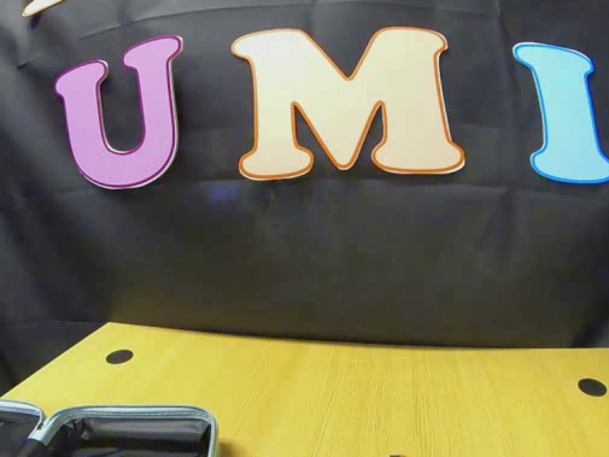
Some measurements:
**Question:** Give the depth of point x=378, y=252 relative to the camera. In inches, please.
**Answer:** About 25.9 in from the camera.

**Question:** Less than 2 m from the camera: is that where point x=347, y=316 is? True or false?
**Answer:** True

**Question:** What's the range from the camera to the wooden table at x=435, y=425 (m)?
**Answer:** Roughly 0.452 m.

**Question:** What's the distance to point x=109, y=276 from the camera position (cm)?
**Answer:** About 73.4 cm from the camera.

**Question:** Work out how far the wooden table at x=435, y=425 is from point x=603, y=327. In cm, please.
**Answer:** Just about 48.6 cm.

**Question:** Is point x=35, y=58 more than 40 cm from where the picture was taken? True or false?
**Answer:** True

